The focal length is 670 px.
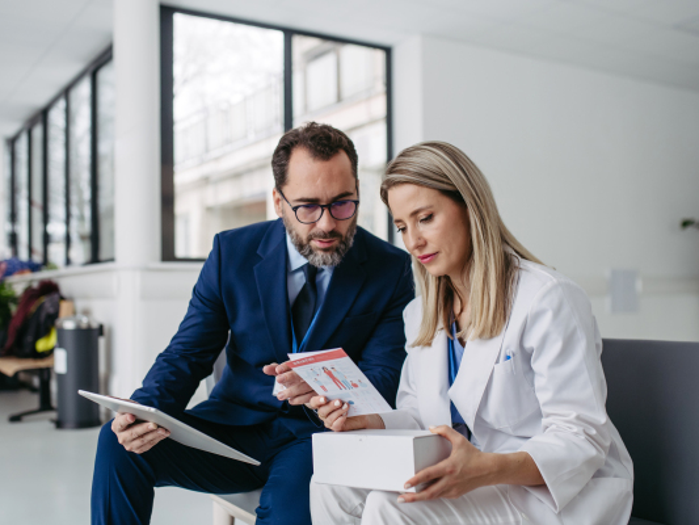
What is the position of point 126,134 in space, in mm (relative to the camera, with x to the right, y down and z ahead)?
(-1494, -857, 4482)

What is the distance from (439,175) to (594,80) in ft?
18.6

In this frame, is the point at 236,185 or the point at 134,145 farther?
the point at 236,185

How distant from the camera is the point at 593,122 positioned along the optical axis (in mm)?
6503

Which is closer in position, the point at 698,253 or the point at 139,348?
the point at 139,348

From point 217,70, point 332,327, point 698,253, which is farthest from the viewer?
point 698,253

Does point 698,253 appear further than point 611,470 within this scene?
Yes

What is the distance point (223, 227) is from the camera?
5243mm

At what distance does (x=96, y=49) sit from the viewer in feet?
18.7

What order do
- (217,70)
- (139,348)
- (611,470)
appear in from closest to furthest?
(611,470), (139,348), (217,70)

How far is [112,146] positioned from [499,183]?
331cm

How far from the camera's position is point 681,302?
7159 mm

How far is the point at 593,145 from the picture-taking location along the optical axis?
6506 millimetres

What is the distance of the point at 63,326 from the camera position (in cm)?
451

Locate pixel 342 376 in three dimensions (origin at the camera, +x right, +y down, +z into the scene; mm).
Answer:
(-15, 249, 1477)

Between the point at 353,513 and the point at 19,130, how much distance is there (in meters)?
8.51

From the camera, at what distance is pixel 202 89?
5.12 m

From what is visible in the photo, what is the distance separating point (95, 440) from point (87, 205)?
9.59 ft

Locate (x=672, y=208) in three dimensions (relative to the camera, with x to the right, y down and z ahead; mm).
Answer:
(3391, -572, 7153)

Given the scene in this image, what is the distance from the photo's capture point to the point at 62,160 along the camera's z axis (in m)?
7.22

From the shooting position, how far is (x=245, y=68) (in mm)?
5301

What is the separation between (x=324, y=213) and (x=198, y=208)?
3447 mm

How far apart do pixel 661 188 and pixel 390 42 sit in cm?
340
